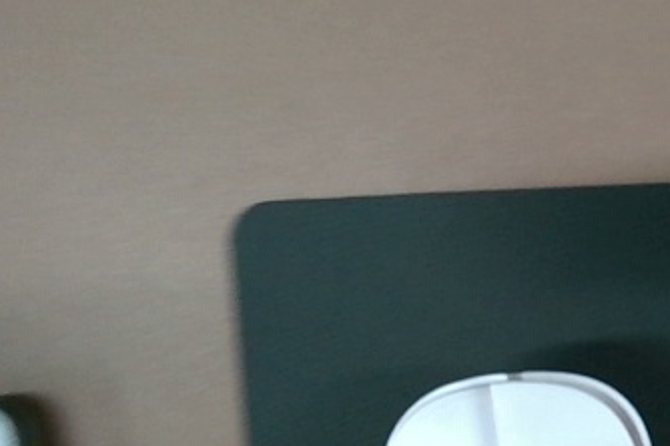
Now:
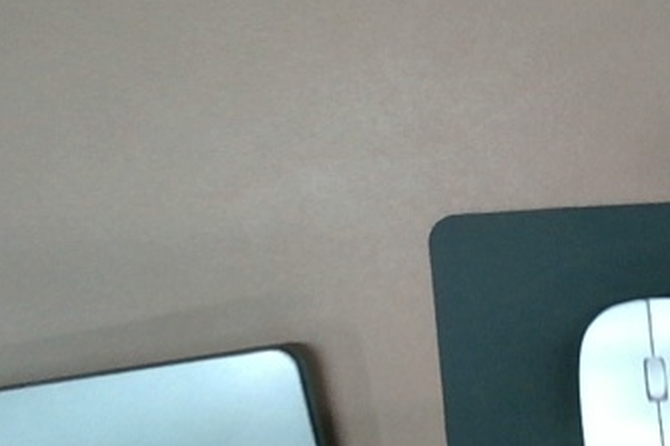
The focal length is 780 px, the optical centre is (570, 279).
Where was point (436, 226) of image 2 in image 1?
[242, 216]
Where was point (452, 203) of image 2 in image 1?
[267, 185]
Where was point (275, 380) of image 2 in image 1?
out of view
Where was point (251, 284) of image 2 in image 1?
out of view
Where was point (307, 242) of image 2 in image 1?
[43, 239]
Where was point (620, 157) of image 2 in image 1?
[514, 123]
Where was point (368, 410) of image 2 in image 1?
out of view
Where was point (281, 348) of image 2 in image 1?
out of view
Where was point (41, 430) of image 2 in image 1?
out of view
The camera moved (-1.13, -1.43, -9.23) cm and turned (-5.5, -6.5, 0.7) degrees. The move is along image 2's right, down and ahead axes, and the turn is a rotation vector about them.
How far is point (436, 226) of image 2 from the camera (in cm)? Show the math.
In image 1: (242, 216)
Lens distortion: small
Corrected for the turn = (242, 216) rotated by (5.5, 6.5, -0.7) degrees = (337, 147)
Parallax in x = 337 - 436 = -99 px
Pixels from centre = 337 - 570 = -233 px
Depth = (focal length · move right - pixels from centre · move ahead) / parallax = (780 · (-1.13) - (-233) · (-9.23)) / (-99) = (-881.4 - 2150.59) / (-99) = -3031.99 / (-99) = 30.6 cm
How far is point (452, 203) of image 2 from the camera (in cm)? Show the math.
In image 1: (267, 185)
Lens distortion: small
Corrected for the turn = (267, 185) rotated by (5.5, 6.5, -0.7) degrees = (360, 116)
Parallax in x = 360 - 452 = -92 px
Pixels from centre = 360 - 570 = -210 px
Depth = (focal length · move right - pixels from centre · move ahead) / parallax = (780 · (-1.13) - (-210) · (-9.23)) / (-92) = (-881.4 - 1938.3) / (-92) = -2819.7 / (-92) = 30.6 cm
